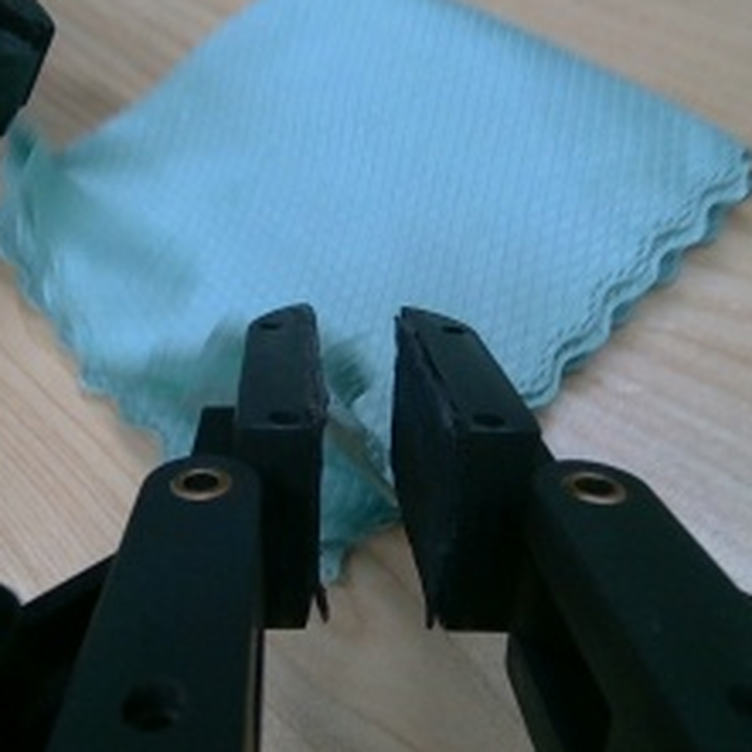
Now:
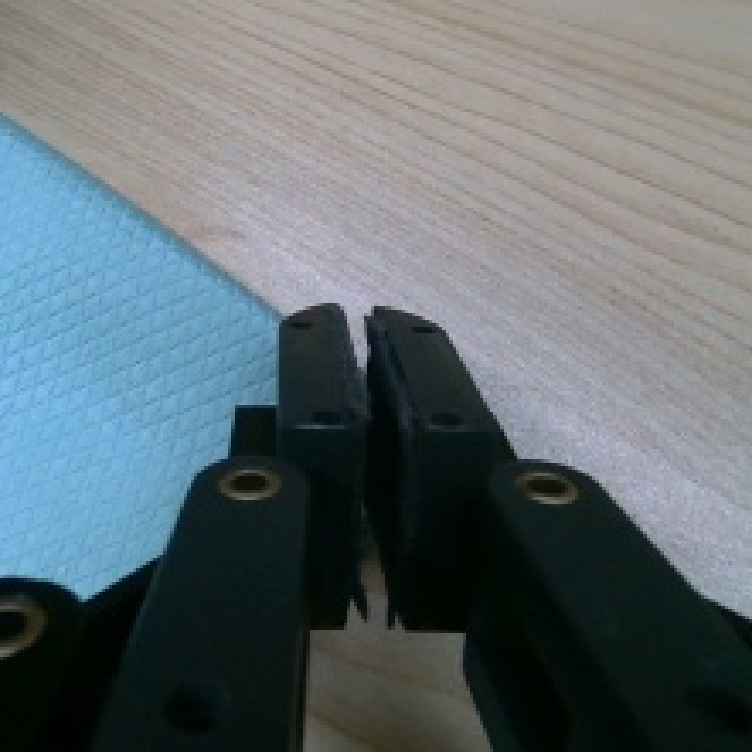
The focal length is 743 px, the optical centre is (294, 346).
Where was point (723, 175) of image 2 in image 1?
out of view
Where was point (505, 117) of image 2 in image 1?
out of view
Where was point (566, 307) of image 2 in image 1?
out of view
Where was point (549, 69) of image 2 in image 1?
out of view
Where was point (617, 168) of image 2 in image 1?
out of view
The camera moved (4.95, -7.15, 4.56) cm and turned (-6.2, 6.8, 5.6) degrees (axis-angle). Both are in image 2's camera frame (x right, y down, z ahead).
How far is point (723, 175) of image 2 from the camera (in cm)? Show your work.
In image 1: out of view, so can't triangulate
Depth ≈ 12.6 cm
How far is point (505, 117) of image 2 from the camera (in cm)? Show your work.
In image 1: out of view, so can't triangulate
Depth ≈ 13.6 cm
